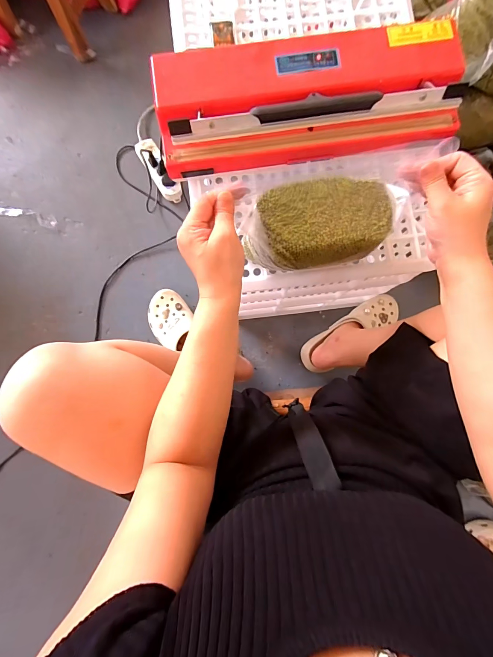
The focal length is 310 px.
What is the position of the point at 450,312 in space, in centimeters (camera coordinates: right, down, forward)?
(23.2, -1.8, 35.5)

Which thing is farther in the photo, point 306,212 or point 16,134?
point 16,134

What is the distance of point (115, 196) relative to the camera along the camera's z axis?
826 mm

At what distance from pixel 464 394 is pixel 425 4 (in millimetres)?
827

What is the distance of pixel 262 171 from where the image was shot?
0.527 metres

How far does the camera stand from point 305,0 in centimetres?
54.6

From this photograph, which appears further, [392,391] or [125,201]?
[125,201]

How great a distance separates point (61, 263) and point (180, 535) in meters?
0.809

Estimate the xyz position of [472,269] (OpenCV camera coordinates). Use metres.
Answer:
(0.235, -0.062, 0.326)

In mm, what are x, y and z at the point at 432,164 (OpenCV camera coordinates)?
(197, -174, 332)

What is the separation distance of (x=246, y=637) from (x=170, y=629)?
4.5 centimetres

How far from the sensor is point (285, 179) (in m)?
0.530

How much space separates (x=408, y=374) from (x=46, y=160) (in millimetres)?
1026

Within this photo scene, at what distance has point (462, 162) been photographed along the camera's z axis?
1.081 ft

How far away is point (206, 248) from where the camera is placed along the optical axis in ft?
1.060

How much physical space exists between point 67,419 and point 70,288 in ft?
1.961

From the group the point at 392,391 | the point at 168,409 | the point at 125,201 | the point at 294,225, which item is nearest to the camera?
the point at 168,409

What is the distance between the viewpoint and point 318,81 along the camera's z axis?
42.9 cm

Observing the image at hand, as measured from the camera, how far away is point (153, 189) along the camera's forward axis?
82.9 centimetres

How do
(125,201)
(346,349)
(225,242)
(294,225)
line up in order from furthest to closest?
(125,201) → (346,349) → (294,225) → (225,242)

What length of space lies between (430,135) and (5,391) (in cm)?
66.1

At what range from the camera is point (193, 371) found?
346mm

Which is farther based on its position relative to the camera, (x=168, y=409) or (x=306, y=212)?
(x=306, y=212)
